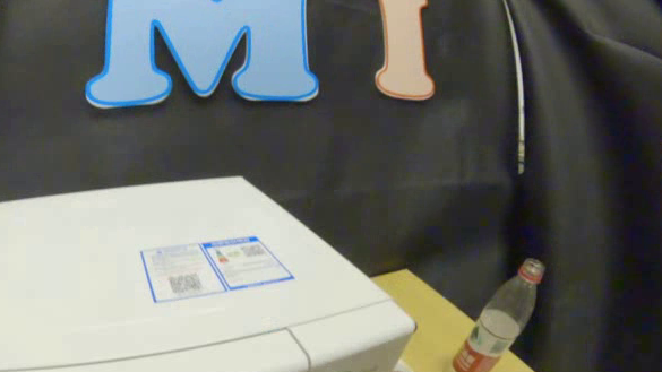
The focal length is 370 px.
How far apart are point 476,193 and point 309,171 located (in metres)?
0.50

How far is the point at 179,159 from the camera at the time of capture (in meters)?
0.49

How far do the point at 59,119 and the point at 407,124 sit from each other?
62.0 centimetres

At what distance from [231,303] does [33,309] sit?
0.12m

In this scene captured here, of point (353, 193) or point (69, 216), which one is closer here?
point (69, 216)

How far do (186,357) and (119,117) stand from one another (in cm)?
41.5

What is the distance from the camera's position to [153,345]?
0.14 m

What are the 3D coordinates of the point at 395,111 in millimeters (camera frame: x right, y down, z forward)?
(135, -168, 706)

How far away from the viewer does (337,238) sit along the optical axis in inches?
27.91

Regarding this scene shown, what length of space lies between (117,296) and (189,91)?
0.39 m

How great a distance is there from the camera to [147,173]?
0.47m

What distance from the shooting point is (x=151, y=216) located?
0.928ft

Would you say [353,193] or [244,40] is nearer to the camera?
[244,40]

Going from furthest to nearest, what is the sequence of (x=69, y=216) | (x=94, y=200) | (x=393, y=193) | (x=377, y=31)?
(x=393, y=193)
(x=377, y=31)
(x=94, y=200)
(x=69, y=216)

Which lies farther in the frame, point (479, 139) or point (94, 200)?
point (479, 139)

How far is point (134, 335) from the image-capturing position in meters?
0.14

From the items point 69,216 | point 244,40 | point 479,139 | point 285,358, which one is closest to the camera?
point 285,358

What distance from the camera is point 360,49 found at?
634 millimetres

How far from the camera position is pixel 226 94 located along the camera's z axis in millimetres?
511

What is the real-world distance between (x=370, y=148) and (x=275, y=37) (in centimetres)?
28.6

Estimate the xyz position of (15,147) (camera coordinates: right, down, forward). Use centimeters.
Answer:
(-40.2, -8.0, 34.3)

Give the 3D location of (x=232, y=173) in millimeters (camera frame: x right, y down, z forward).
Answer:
(-152, -23, 551)

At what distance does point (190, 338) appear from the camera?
151 mm
